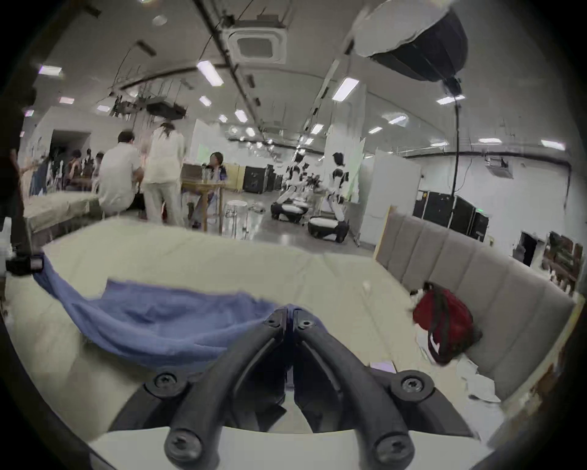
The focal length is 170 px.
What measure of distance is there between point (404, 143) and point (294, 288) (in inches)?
309.88

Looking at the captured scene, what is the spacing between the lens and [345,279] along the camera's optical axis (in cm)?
74.9

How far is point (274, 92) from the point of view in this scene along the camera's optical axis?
5.18 m

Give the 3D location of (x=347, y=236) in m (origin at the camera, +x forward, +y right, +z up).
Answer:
(3.390, 1.082, -0.036)

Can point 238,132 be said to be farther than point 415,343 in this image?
Yes

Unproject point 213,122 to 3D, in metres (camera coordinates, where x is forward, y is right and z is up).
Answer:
(6.052, -3.478, 4.909)

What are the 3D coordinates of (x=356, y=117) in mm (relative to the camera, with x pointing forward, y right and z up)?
(4806, 2159, 4027)

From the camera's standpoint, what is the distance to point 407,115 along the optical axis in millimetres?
4846

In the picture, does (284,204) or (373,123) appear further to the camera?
(373,123)

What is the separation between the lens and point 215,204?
2.44 m

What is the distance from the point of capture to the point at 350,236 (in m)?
3.41

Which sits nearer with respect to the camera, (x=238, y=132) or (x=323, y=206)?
(x=323, y=206)

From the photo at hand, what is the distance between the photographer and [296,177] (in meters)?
3.48

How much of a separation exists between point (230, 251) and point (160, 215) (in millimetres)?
1120

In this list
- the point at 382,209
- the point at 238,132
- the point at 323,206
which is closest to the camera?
the point at 382,209

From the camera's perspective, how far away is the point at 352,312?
53.0 centimetres

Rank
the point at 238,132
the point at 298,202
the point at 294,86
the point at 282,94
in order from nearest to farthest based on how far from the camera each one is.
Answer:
the point at 298,202
the point at 294,86
the point at 282,94
the point at 238,132

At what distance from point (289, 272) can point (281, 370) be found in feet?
2.15

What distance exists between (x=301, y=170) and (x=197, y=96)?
568.1 cm

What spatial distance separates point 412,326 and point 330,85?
6.82m

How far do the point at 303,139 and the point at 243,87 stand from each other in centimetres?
347.2

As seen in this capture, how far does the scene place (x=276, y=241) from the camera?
8.060ft

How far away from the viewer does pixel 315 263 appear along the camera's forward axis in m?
0.87
